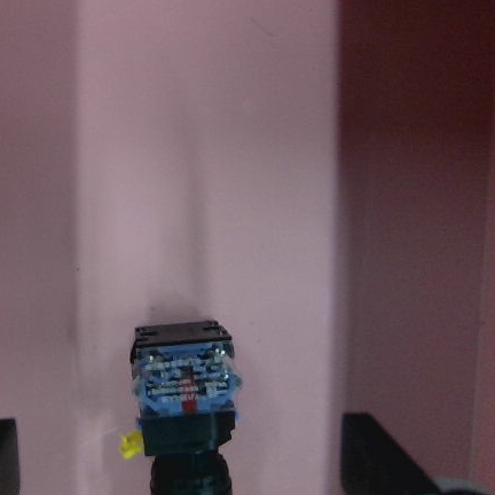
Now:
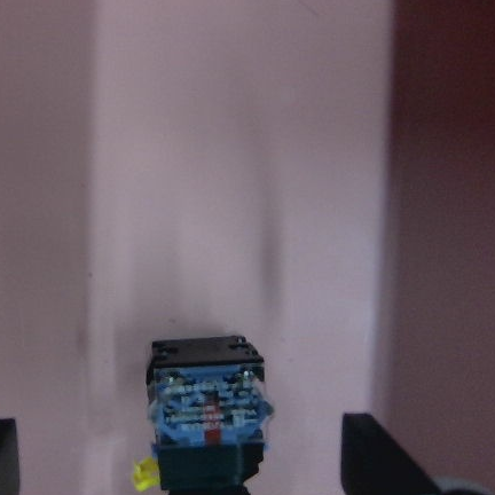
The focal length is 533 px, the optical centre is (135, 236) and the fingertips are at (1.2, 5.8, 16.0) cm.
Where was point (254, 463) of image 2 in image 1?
[227, 430]
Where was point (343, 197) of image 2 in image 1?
[300, 196]
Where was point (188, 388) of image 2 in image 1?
[166, 364]
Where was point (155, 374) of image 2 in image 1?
[137, 353]
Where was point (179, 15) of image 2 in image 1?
[151, 35]
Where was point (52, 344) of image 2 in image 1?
[45, 333]
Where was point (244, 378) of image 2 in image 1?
[215, 354]
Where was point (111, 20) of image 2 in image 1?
[91, 38]
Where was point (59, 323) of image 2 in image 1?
[50, 314]
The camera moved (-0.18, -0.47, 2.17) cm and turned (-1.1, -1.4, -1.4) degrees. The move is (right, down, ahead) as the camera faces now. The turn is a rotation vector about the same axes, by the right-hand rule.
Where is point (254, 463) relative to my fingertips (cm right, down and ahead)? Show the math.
Same point in image 1: (227, 430)
Lens distortion: small
With the camera's turn undone = (227, 430) rotated by (1.1, 1.4, 1.4) degrees = (235, 422)
Parallax in y = 422 - 463 = -41 px
Pixels from centre = 422 - 236 = 186 px
Depth = (focal length · move down - pixels from centre · move ahead) / parallax = (533 · (-0.47) - 186 · 2.17) / (-41) = (-250.51 - 403.62) / (-41) = -654.13 / (-41) = 16.0 cm
Right of the camera = (x - centre x) · depth / focal length = (254 - 135) · 16.0 / 533 = 3.6 cm
Down from the camera = (y - centre y) · depth / focal length = (463 - 236) · 16.0 / 533 = 6.8 cm
Offset = (right, down, depth) - fingertips = (3.6, 6.8, 16.0) - (1.2, 5.8, 16.0) = (2.4, 1.0, 0.0) cm
Would closing now pinch that exact spot? maybe
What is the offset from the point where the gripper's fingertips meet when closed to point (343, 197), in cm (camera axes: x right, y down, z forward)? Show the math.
Same point in image 1: (300, 196)
Lens distortion: small
With the camera's turn undone = (300, 196) rotated by (1.1, 1.4, 1.4) degrees = (316, 190)
Parallax in x = 316 - 343 = -27 px
Pixels from centre = 316 - 135 = 181 px
Depth = (focal length · move right - pixels from centre · move ahead) / parallax = (533 · (-0.18) - 181 · 2.17) / (-27) = (-95.94 - 392.77) / (-27) = -488.71 / (-27) = 18.1 cm
Right of the camera = (x - centre x) · depth / focal length = (343 - 135) · 18.1 / 533 = 7.1 cm
Down from the camera = (y - centre y) · depth / focal length = (197 - 236) · 18.1 / 533 = -1.3 cm
Offset = (right, down, depth) - fingertips = (7.1, -1.3, 18.1) - (1.2, 5.8, 16.0) = (5.9, -7.1, 2.1) cm
Would closing now pinch that exact spot? no
